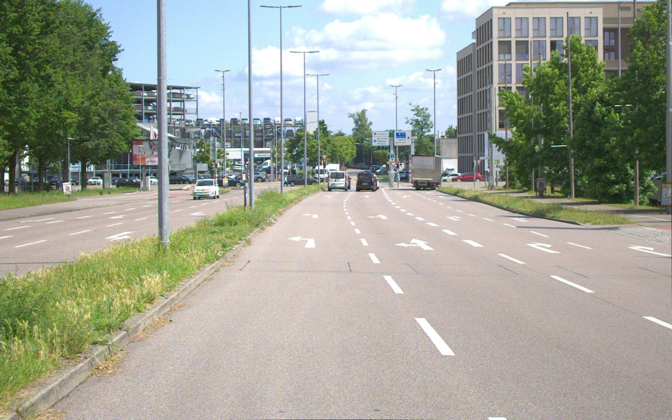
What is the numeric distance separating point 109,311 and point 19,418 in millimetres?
4278

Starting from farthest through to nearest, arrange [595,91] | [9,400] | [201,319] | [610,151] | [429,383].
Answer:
1. [595,91]
2. [610,151]
3. [201,319]
4. [429,383]
5. [9,400]

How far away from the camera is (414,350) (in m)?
10.8

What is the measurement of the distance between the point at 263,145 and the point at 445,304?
108 feet

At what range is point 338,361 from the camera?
10174 mm

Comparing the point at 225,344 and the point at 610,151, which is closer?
the point at 225,344

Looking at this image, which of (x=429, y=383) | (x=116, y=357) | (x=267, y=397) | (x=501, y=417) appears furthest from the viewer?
(x=116, y=357)

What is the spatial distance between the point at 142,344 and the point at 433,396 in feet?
11.1

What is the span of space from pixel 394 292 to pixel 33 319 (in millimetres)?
8332

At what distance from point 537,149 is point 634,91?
26.6 m

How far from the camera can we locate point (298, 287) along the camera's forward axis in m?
17.4

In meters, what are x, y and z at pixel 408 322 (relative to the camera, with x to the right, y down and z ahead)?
(0.82, 1.27, 13.08)

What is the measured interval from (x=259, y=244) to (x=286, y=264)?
20.4ft

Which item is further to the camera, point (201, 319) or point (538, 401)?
point (201, 319)

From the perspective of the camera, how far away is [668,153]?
51731mm

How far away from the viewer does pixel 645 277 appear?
20.3 meters

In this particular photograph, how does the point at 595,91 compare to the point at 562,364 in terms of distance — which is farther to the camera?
the point at 595,91

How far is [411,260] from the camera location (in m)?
23.7

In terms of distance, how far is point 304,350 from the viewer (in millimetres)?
10712

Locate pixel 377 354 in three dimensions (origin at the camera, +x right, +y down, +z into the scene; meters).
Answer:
(0.39, 1.32, 10.71)

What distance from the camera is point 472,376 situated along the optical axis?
9.34m

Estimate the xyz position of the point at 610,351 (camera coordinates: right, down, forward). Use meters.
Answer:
(2.56, 1.34, 11.08)

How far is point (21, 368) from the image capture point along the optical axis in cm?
783
